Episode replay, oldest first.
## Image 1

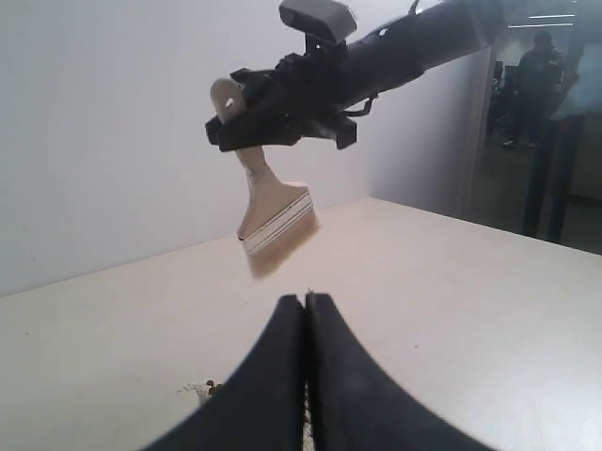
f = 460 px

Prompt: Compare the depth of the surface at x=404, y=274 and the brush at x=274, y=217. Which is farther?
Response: surface at x=404, y=274

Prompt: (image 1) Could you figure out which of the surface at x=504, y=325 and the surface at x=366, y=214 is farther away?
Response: surface at x=366, y=214

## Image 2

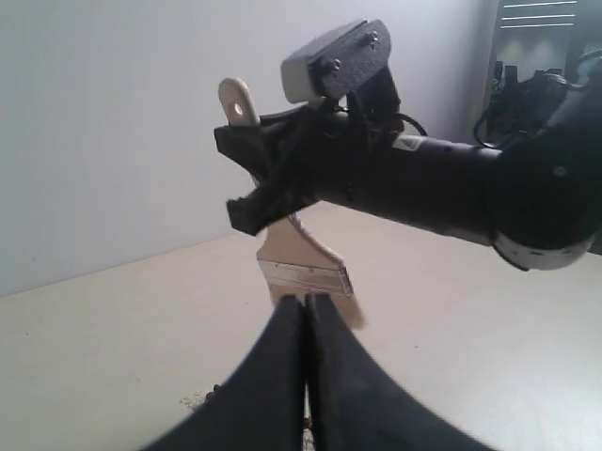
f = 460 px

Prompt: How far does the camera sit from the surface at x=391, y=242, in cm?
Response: 82.9

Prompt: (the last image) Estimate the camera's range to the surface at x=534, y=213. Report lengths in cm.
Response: 22.3

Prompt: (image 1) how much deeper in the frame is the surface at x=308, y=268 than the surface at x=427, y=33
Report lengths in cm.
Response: 33.8

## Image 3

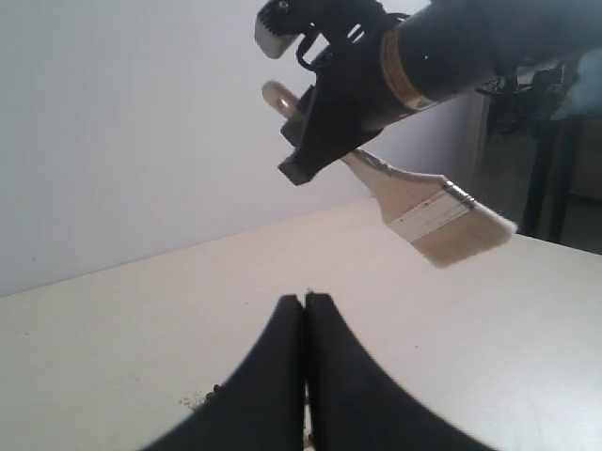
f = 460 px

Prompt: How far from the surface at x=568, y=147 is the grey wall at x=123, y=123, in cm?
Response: 104.3

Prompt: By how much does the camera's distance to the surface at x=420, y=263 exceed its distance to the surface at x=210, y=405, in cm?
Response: 66.6

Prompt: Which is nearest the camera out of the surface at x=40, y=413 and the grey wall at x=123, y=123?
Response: surface at x=40, y=413

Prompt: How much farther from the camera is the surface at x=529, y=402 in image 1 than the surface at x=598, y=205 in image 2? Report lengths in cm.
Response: 22.1

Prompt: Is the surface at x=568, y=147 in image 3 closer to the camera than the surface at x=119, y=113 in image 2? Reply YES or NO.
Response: NO

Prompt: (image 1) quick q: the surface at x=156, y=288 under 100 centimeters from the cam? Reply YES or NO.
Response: YES

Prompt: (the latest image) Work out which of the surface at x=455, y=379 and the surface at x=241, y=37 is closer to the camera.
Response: surface at x=455, y=379

